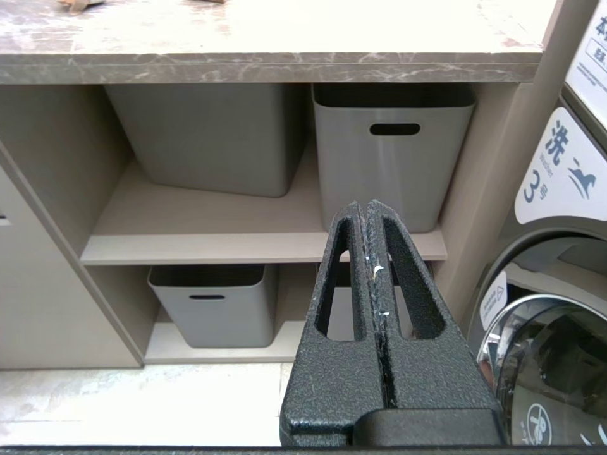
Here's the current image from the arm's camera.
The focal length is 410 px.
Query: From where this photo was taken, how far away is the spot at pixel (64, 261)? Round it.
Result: Approx. 80 cm
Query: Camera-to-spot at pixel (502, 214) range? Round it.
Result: Approx. 62 cm
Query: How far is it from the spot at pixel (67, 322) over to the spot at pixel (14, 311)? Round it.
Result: Approx. 11 cm
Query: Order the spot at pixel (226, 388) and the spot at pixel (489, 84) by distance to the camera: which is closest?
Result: The spot at pixel (489, 84)
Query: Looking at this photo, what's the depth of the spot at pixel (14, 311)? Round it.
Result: Approx. 93 cm
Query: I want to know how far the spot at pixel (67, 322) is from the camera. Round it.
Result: Approx. 96 cm
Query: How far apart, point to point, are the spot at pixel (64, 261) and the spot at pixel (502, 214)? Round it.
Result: Approx. 79 cm
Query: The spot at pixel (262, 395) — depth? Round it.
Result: Approx. 107 cm
